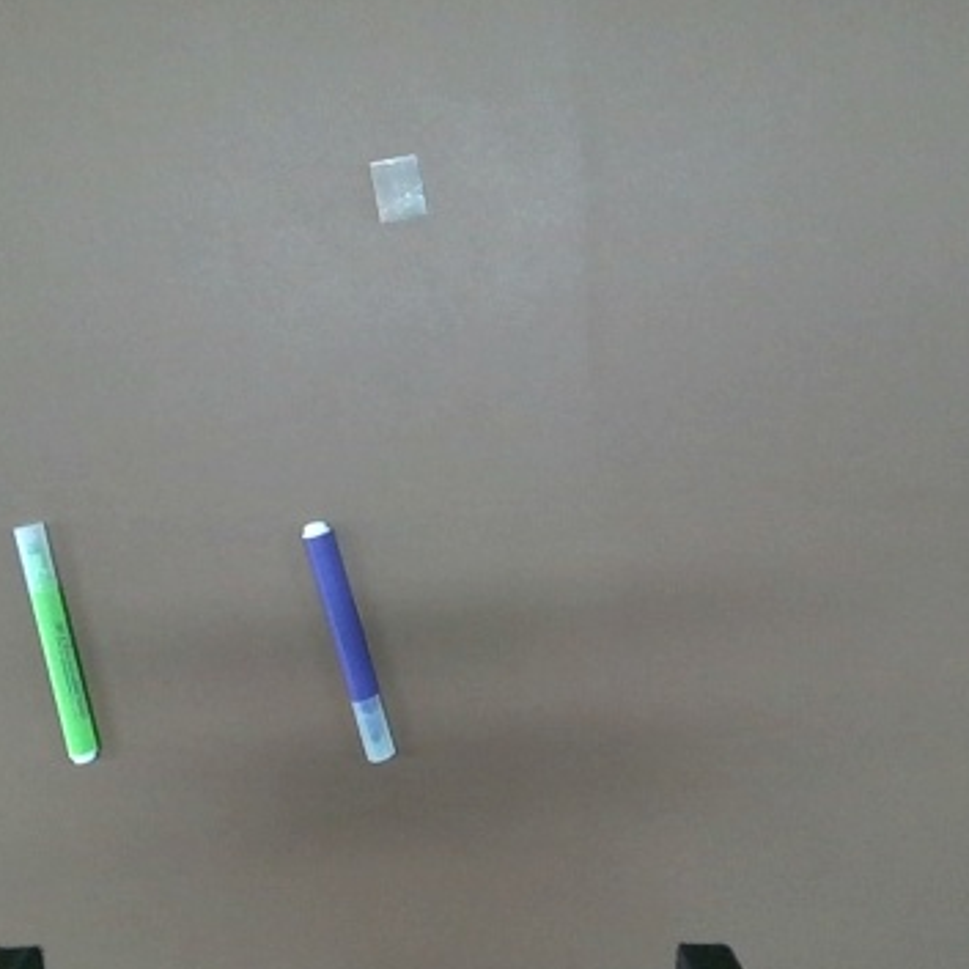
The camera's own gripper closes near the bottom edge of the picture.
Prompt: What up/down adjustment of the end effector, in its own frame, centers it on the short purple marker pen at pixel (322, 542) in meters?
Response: up 0.038

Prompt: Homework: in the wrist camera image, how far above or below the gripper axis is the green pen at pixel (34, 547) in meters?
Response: up 0.034

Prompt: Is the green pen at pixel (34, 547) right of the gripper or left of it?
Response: left

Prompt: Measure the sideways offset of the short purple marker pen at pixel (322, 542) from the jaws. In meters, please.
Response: left 0.047

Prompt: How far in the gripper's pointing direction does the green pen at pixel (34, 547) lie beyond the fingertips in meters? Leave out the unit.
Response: 0.397

